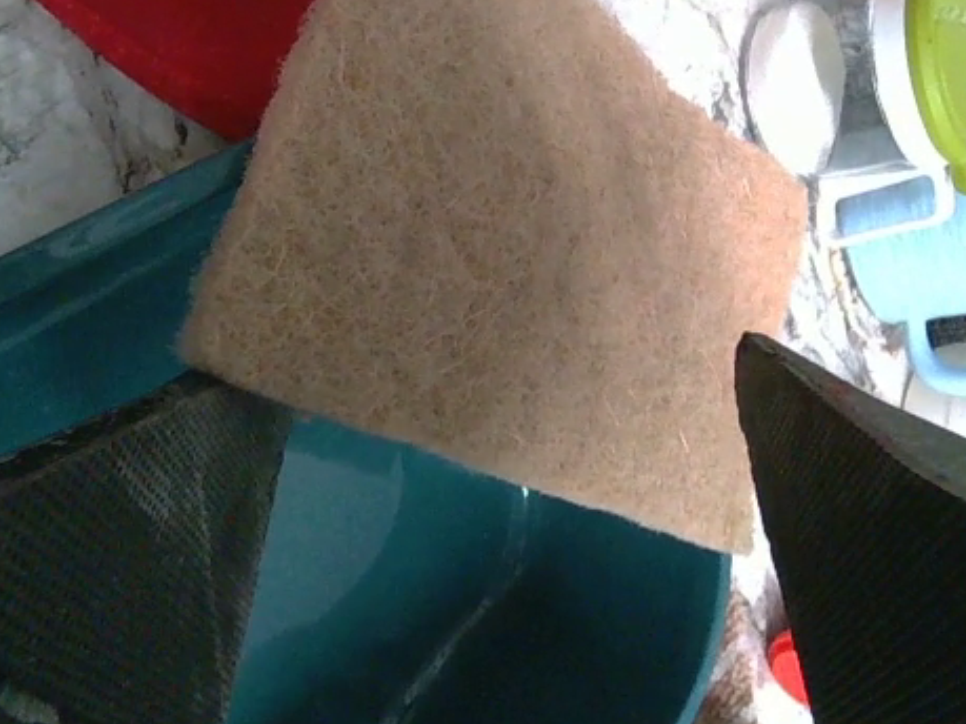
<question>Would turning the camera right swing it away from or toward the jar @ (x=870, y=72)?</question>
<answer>toward</answer>
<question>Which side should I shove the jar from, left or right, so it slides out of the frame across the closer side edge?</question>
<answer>left</answer>
